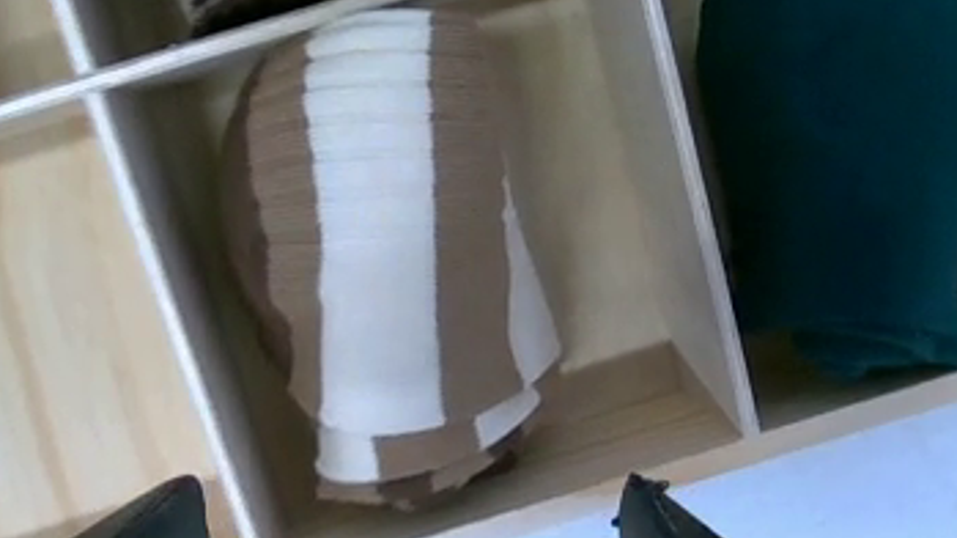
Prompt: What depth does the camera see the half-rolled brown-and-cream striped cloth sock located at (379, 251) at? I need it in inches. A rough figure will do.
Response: The half-rolled brown-and-cream striped cloth sock located at (379, 251) is at a depth of 8 inches.

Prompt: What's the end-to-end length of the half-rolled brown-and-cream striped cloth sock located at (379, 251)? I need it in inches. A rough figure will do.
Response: From one end to the other, the half-rolled brown-and-cream striped cloth sock located at (379, 251) is roughly 4 inches.

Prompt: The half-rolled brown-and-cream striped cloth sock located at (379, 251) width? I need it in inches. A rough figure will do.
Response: The true width of the half-rolled brown-and-cream striped cloth sock located at (379, 251) is 2 inches.

